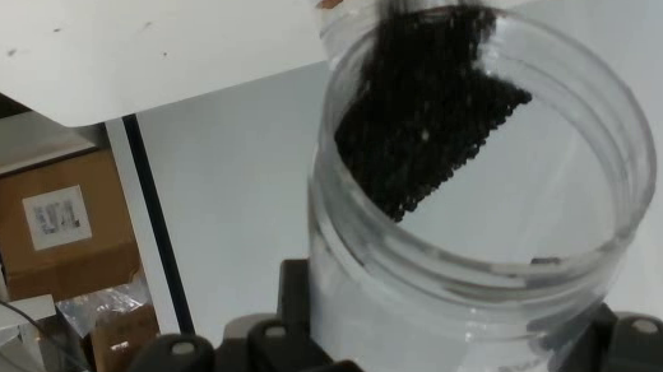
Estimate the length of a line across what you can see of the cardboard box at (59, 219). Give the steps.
Physical size ≈ 23.0 cm
Endpoints: (45, 166), (79, 294)
Size in the image = √((79 − 45)² + (294 − 166)²) = 132 px
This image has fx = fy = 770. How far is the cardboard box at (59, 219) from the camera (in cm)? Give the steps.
Distance from the camera = focal length × physical size ÷ size in the image = 770 × 23.0 ÷ 132 = 134.2 cm
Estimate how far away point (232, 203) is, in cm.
105.0
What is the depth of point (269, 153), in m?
1.04
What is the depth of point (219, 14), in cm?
62.9
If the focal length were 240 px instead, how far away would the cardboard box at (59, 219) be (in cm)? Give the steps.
Distance from the camera = focal length × physical size ÷ size in the image = 240 × 23.0 ÷ 132 = 41.8 cm
